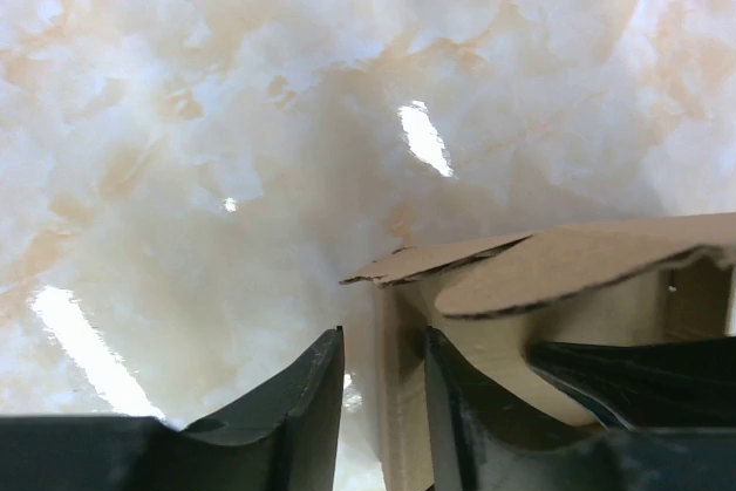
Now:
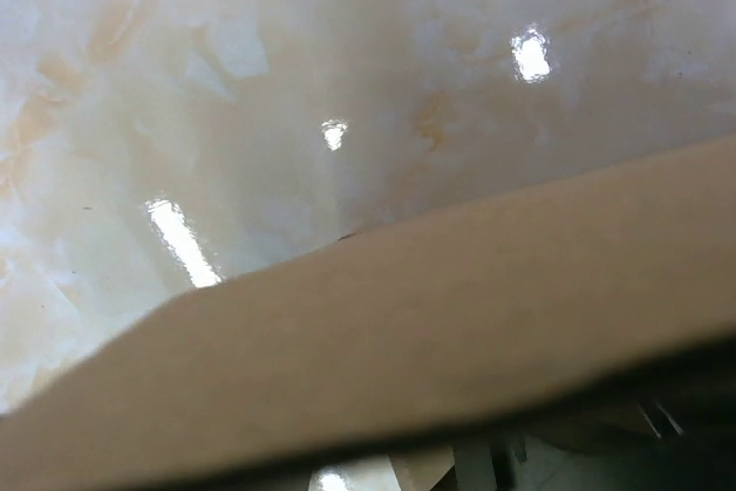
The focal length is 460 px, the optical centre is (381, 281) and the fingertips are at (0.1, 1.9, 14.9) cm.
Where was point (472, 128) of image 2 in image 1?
[433, 226]
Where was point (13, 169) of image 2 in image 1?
[17, 299]
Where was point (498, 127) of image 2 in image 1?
[452, 223]
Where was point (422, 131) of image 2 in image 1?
[393, 232]
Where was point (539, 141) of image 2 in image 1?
[482, 231]
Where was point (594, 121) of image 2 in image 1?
[520, 214]
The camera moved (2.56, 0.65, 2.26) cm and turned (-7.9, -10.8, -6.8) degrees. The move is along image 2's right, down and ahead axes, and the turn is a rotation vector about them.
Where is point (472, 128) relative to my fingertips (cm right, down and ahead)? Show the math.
Match in image 1: (433, 226)
Lens distortion: small
Corrected for the turn = (433, 226) rotated by (7.9, 10.8, 6.8) degrees = (537, 169)
Shift in x = 537 - 472 = 65 px
Pixels from centre = 537 - 381 = 156 px
Depth = (focal length × move right - pixels from centre × move ahead) / shift = (460 × 2.56 - 156 × 2.26) / 65 = (1177.6 - 352.56) / 65 = 825.04 / 65 = 12.7 cm
Right of the camera = (x - centre x) × depth / focal length = (472 - 381) × 12.7 / 460 = 2.5 cm
Down from the camera = (y - centre y) × depth / focal length = (128 - 281) × 12.7 / 460 = -4.2 cm
From the fingertips = (right, down, depth) - fingertips = (2.5, -4.2, 12.7) - (0.1, 1.9, 14.9) = (2.4, -6.1, -2.2) cm
Between the fingers? no
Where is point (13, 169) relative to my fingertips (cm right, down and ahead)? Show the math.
Match in image 1: (17, 299)
Lens distortion: small
Corrected for the turn = (17, 299) rotated by (7.9, 10.8, 6.8) degrees = (142, 203)
Shift in x = 142 - 13 = 129 px
Pixels from centre = 142 - 381 = -239 px
Depth = (focal length × move right - pixels from centre × move ahead) / shift = (460 × 2.56 - (-239) × 2.26) / 129 = (1177.6 - (-540.14)) / 129 = 1717.74 / 129 = 13.3 cm
Right of the camera ≈ -10.8 cm
Down from the camera ≈ -3.3 cm
From the fingertips = (right, down, depth) - fingertips = (-10.8, -3.3, 13.3) - (0.1, 1.9, 14.9) = (-10.9, -5.2, -1.6) cm
Between the fingers? no
